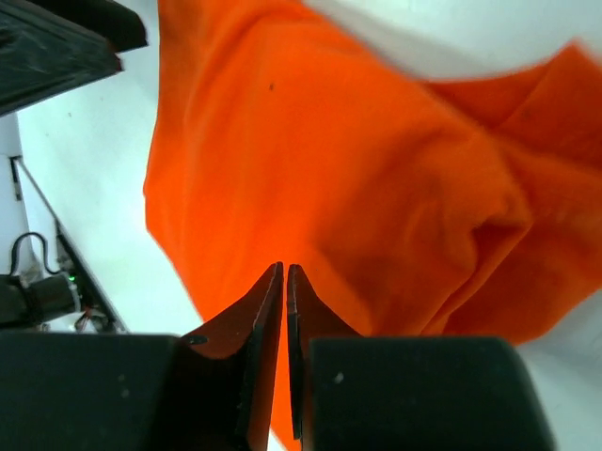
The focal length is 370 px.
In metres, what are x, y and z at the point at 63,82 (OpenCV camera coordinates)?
(-0.098, -0.061, 0.150)

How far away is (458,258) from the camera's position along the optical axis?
122mm

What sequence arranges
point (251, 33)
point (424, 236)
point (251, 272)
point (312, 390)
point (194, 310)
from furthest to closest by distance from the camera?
point (194, 310), point (251, 272), point (251, 33), point (424, 236), point (312, 390)

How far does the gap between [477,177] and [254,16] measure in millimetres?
116

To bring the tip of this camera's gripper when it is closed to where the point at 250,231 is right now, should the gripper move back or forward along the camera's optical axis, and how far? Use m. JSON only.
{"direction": "forward", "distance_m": 0.040}

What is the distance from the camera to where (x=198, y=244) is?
222mm

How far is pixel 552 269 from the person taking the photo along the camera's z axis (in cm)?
11.4

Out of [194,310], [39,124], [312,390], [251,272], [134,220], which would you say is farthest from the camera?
[39,124]

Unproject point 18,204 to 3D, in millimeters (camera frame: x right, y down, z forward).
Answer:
(-571, -54, 734)

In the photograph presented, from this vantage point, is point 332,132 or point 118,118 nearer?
point 332,132

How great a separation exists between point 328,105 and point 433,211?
0.06 m

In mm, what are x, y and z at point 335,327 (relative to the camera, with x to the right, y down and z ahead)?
(8, 22, 85)

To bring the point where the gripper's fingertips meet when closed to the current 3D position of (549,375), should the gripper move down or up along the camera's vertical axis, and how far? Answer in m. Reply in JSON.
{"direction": "down", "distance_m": 0.036}

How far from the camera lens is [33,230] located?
0.71 m

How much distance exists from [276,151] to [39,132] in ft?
1.75

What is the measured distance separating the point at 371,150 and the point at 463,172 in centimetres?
3.3

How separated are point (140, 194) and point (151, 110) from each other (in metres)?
0.09

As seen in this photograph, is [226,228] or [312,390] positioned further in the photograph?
[226,228]

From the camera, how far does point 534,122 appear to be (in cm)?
11.1

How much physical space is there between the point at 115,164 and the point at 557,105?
36.6 cm

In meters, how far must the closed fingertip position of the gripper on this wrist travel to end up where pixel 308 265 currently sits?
0.02

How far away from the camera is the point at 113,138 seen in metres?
0.35

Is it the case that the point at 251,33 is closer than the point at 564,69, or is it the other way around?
the point at 564,69

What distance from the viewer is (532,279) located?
0.387ft

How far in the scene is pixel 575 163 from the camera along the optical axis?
106 millimetres

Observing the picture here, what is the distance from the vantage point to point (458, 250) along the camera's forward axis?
0.12 m

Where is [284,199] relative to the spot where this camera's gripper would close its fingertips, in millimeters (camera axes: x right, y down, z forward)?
(-1, -31, 20)
